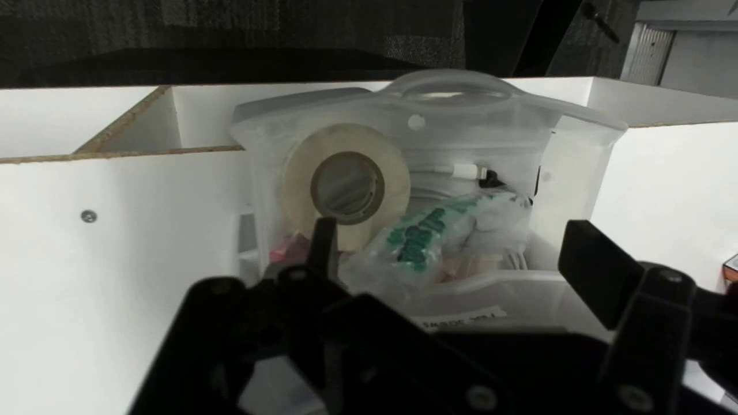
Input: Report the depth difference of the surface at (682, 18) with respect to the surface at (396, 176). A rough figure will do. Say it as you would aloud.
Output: Eighty-nine centimetres
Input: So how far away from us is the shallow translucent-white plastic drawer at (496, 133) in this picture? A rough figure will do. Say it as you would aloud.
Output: Twenty centimetres
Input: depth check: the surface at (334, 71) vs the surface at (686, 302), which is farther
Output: The surface at (334, 71)
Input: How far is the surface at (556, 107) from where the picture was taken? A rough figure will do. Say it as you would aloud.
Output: Eighteen centimetres
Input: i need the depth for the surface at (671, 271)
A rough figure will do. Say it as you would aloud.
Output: Twelve centimetres
